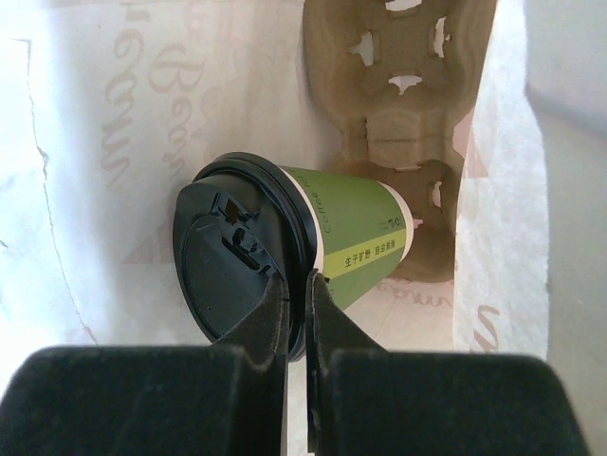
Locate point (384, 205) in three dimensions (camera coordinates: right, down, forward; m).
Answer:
(0.042, -0.014, 0.196)

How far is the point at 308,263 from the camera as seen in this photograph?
144 mm

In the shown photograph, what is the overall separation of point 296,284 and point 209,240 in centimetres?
5.4

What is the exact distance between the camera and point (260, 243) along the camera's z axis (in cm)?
14.1

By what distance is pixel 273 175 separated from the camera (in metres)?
0.150

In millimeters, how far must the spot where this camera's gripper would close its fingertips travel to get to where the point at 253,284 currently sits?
19

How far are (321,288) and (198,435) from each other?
0.308ft

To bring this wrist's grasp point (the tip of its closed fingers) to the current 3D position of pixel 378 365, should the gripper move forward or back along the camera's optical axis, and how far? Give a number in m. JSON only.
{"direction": "back", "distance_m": 0.116}

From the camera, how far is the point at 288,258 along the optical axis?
14.1 centimetres

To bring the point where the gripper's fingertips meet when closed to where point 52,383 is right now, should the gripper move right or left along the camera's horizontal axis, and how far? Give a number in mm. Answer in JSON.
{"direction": "left", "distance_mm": 20}

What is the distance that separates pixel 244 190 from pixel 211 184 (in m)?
0.014

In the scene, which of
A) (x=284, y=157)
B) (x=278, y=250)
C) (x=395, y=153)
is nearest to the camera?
(x=278, y=250)

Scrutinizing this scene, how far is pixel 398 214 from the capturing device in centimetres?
20.4

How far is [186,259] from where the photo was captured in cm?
17.7

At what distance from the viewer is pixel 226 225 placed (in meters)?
0.152

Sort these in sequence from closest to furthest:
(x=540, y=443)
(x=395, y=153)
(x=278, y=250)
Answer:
(x=540, y=443) → (x=278, y=250) → (x=395, y=153)

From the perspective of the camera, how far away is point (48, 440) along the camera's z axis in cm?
2.9

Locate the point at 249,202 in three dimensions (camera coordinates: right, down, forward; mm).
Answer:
(-21, -11, 143)

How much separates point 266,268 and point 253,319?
50 mm

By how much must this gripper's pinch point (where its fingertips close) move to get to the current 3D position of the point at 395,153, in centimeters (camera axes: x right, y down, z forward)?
(5.7, -6.6, 7.4)

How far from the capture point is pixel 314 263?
0.145 m

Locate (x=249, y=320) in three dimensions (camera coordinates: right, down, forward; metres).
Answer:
(-0.014, 0.022, 0.094)

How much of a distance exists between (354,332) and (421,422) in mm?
57

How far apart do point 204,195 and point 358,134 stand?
118 millimetres

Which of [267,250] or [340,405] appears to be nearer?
[340,405]

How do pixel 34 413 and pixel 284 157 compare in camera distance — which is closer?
pixel 34 413

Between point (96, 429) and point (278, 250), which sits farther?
point (278, 250)
